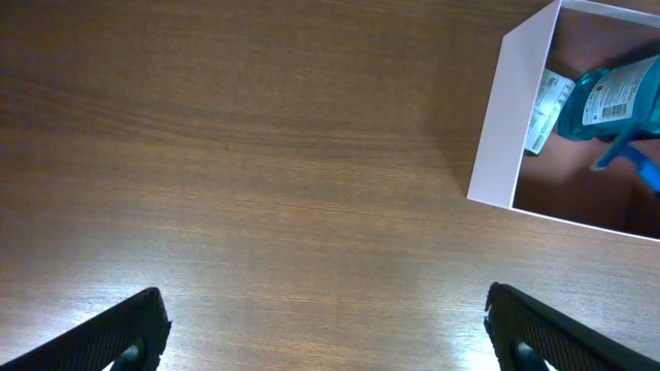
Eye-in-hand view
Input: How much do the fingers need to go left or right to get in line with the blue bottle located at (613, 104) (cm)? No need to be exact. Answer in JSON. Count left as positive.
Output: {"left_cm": -26}
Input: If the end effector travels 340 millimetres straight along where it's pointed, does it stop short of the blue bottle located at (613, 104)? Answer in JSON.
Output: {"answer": false}
